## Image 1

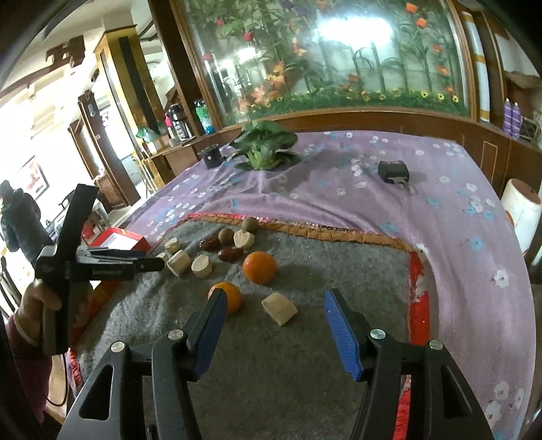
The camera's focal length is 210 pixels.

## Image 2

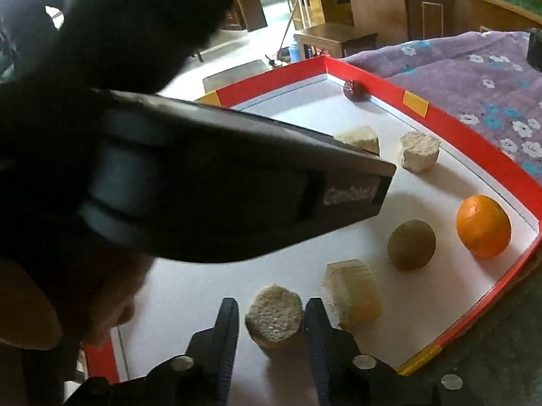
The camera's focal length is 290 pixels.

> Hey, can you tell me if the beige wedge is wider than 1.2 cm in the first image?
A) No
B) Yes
B
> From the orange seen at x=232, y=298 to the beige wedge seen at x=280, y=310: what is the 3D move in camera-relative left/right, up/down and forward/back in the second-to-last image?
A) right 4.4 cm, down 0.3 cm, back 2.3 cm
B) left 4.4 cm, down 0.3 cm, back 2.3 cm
A
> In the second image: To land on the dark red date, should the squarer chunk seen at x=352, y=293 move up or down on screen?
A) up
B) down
A
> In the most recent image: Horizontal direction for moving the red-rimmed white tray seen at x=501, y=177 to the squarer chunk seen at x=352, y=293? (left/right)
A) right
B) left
B
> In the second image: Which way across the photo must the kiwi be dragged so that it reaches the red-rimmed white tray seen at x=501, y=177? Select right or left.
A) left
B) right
B
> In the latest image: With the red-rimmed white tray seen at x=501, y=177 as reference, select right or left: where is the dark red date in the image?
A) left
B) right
A
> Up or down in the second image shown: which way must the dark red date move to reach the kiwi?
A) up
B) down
B
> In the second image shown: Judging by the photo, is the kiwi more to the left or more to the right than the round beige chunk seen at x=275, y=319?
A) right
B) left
A
